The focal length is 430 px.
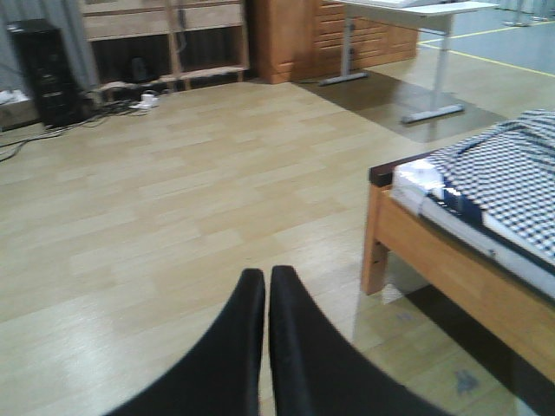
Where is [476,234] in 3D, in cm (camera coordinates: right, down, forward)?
(44.6, 9.4, 92.8)

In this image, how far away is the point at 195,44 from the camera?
3524mm

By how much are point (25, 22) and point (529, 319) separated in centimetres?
308.4

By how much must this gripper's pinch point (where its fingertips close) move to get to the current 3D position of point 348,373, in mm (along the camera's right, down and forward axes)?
(12, -1, -51)

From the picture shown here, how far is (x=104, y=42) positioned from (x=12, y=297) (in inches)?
92.23

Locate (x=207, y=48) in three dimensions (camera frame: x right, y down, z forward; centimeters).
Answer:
(-51.7, -120.2, 360.5)

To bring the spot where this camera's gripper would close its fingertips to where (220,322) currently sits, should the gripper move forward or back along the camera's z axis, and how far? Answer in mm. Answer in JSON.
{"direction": "back", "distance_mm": 36}

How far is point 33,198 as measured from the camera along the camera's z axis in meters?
2.033

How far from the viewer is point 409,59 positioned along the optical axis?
406.4cm

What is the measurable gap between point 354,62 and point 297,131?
1490 mm

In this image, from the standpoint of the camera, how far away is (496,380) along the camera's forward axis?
1125 millimetres

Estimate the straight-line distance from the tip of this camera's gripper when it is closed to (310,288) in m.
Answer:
1.362

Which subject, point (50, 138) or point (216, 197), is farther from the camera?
point (50, 138)

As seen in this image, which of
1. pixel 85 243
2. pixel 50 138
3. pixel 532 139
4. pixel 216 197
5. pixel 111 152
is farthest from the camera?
pixel 50 138

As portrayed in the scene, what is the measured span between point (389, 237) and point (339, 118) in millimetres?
1715

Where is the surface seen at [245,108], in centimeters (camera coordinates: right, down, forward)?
(-16.5, -58.2, 303.0)

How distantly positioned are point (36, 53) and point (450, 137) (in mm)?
2488

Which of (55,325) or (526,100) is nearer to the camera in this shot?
(55,325)

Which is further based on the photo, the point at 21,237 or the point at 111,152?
the point at 111,152

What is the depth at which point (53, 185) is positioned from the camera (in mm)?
2132

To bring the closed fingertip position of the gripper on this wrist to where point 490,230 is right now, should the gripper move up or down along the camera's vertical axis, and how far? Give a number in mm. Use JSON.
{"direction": "down", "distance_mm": 53}

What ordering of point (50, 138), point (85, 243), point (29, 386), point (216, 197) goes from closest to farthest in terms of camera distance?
point (29, 386) → point (85, 243) → point (216, 197) → point (50, 138)

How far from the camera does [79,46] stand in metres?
3.052

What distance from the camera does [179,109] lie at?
10.031ft

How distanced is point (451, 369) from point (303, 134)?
5.510 ft

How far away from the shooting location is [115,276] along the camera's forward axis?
1532 mm

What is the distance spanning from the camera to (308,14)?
3380 mm
